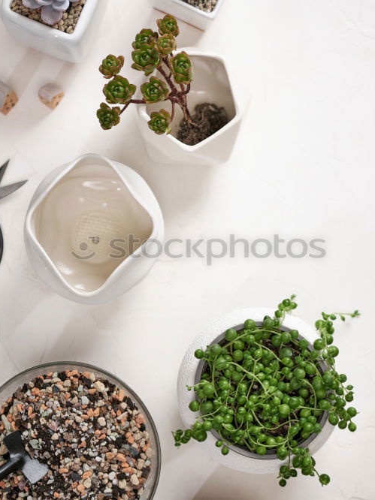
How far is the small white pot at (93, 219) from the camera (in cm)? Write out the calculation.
Opposite edges: (91, 153), (91, 304)
Real span ≈ 28.6 cm
Span in pixels = 304 − 153 = 151 px
Focal length ≈ 570 px
Distance from the camera = focal length × real span / span in pixels = 570 × 28.6 / 151 = 108.0 cm
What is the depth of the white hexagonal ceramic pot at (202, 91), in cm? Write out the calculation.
Opposite edges: (191, 49), (191, 165)
Real span ≈ 20.4 cm
Span in pixels = 165 − 49 = 116 px
Distance from the camera = focal length × real span / span in pixels = 570 × 20.4 / 116 = 100.2 cm
